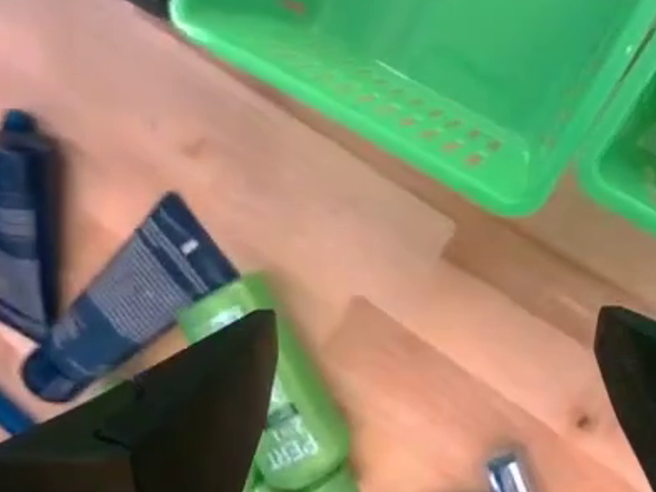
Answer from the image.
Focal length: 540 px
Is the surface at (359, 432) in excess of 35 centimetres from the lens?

no

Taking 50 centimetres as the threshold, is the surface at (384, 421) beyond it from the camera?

no

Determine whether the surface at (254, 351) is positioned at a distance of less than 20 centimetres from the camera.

yes

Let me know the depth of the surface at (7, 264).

26.1 centimetres

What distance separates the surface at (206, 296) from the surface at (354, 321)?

6.2 centimetres

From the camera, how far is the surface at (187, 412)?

7.2 centimetres

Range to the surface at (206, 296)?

22.8 centimetres

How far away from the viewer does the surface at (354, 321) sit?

21.0 centimetres

